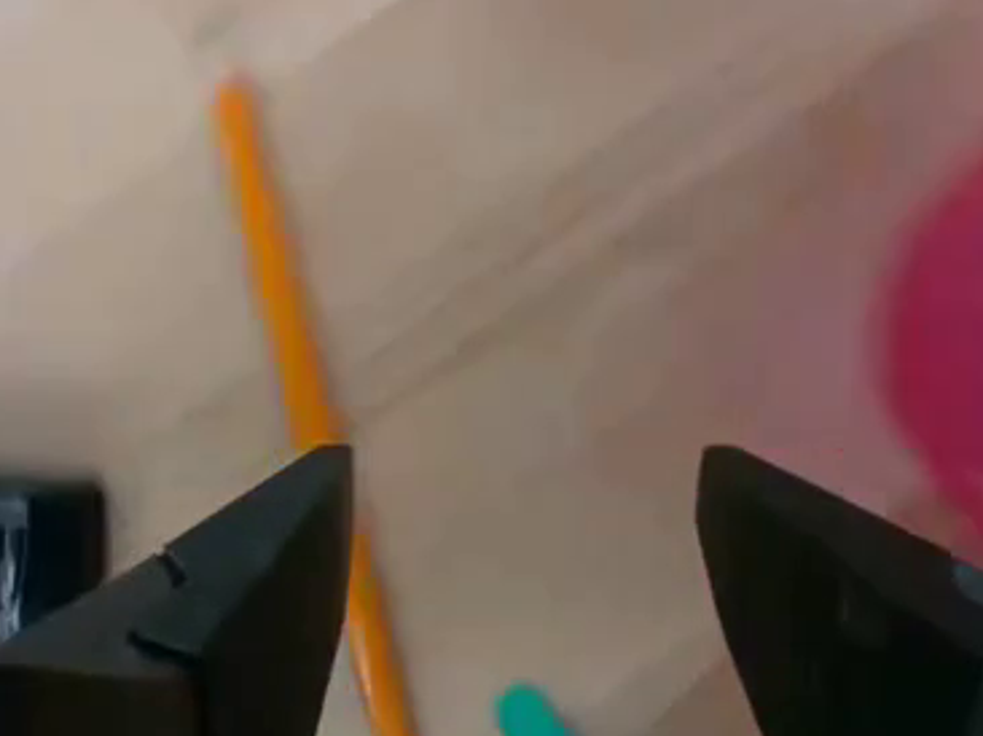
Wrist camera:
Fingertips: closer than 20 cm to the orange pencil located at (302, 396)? Yep.
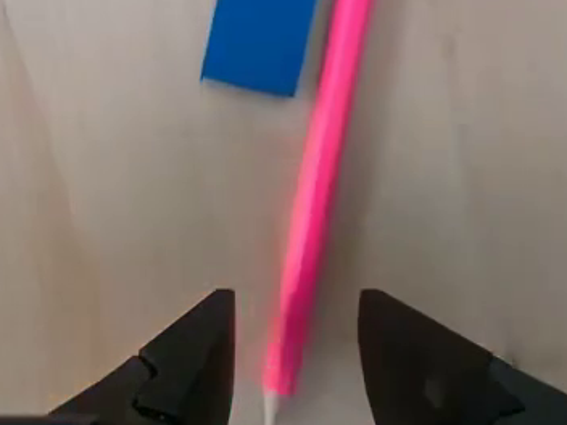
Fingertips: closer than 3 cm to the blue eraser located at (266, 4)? Nope.
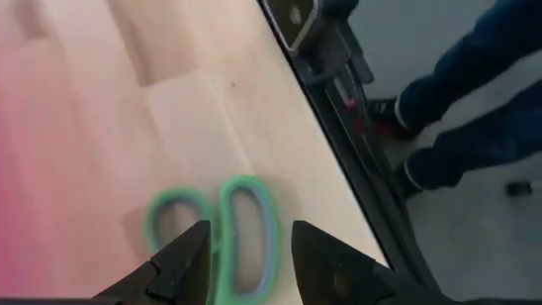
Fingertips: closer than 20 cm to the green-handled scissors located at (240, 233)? Yep.
